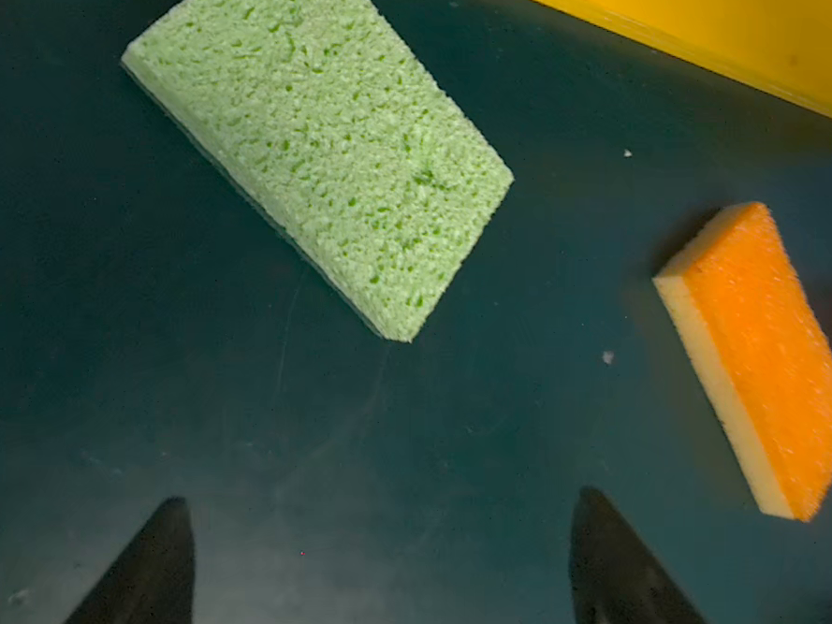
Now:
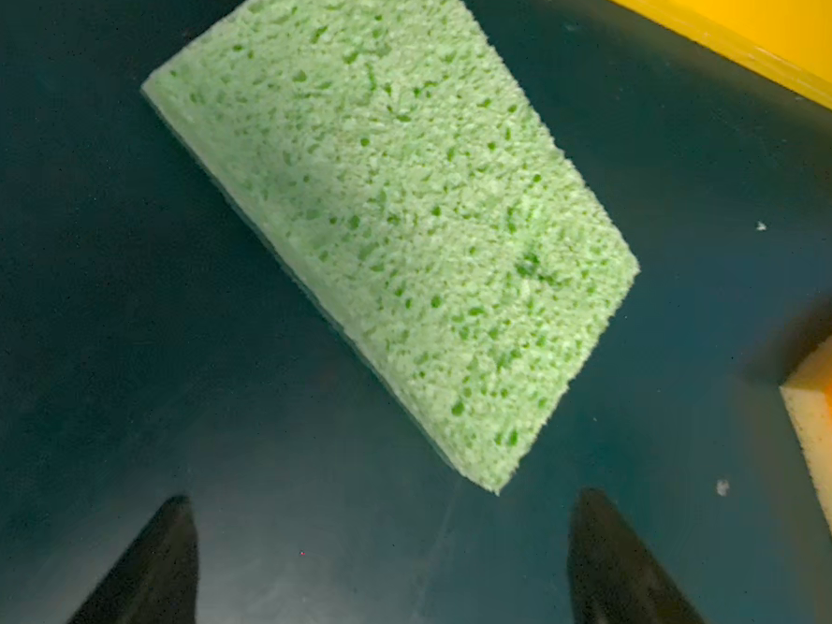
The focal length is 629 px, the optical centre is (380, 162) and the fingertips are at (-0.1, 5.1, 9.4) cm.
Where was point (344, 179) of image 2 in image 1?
[275, 115]
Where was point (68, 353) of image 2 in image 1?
[82, 251]
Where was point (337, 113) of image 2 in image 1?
[267, 68]
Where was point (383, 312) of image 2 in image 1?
[311, 209]
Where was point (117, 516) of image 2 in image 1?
[126, 367]
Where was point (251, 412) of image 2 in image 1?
[221, 295]
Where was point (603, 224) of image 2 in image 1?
[481, 145]
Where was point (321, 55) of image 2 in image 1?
[251, 27]
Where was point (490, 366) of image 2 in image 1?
[398, 248]
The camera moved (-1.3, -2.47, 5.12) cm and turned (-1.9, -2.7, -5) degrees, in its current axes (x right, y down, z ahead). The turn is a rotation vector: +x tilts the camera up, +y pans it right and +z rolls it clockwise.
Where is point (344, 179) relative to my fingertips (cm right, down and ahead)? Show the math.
Match in image 1: (275, 115)
Lens distortion: small
With the camera's turn undone = (275, 115) rotated by (1.9, 2.7, 5) degrees = (310, 87)
Shift in y = 87 − 179 = -92 px
Pixels from centre = 87 − 162 = -75 px
Depth = (focal length × move down − pixels from centre × move ahead) ÷ shift = (629 × (-2.47) − (-75) × 5.12) ÷ (-92) = (-1553.63 − (-384)) ÷ (-92) = -1169.63 ÷ (-92) = 12.7 cm
Right of the camera = (x − centre x) × depth ÷ focal length = (344 − 380) × 12.7 ÷ 629 = -0.7 cm
Down from the camera = (y − centre y) × depth ÷ focal length = (179 − 162) × 12.7 ÷ 629 = 0.3 cm
Offset = (right, down, depth) − fingertips = (-0.7, 0.3, 12.7) − (-0.1, 5.1, 9.4) = (-0.6, -4.8, 3.3) cm
Is that point where the fingertips would close? no
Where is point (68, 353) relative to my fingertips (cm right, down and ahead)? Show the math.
Match in image 1: (82, 251)
Lens distortion: small
With the camera's turn undone = (82, 251) rotated by (1.9, 2.7, 5) degrees = (113, 204)
Shift in y = 204 − 353 = -149 px
Pixels from centre = 204 − 162 = 42 px
Depth = (focal length × move down − pixels from centre × move ahead) ÷ shift = (629 × (-2.47) − 42 × 5.12) ÷ (-149) = (-1553.63 − 215.04) ÷ (-149) = -1768.67 ÷ (-149) = 11.9 cm
Right of the camera ≈ -5.8 cm
Down from the camera ≈ 3.3 cm
Offset = (right, down, depth) − fingertips = (-5.8, 3.3, 11.9) − (-0.1, 5.1, 9.4) = (-5.7, -1.8, 2.5) cm
Is that point where the fingertips would close? no
